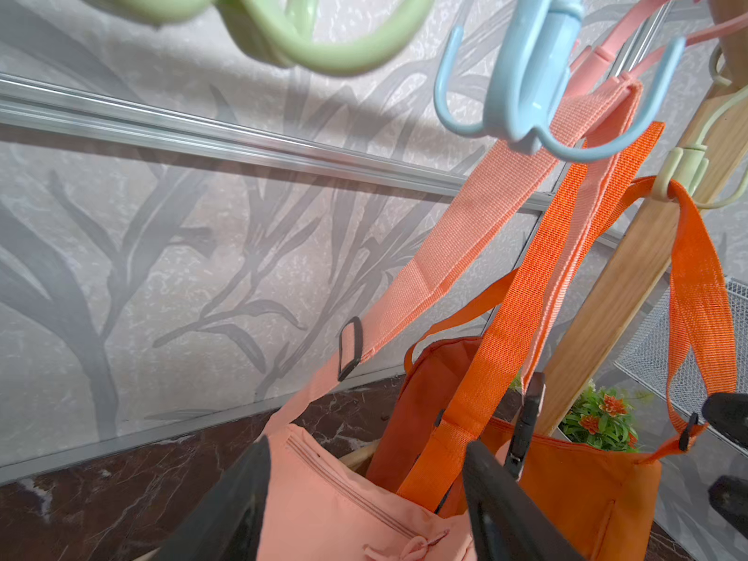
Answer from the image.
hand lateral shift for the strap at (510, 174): Right: 8.2 centimetres
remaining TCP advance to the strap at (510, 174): 12.1 centimetres
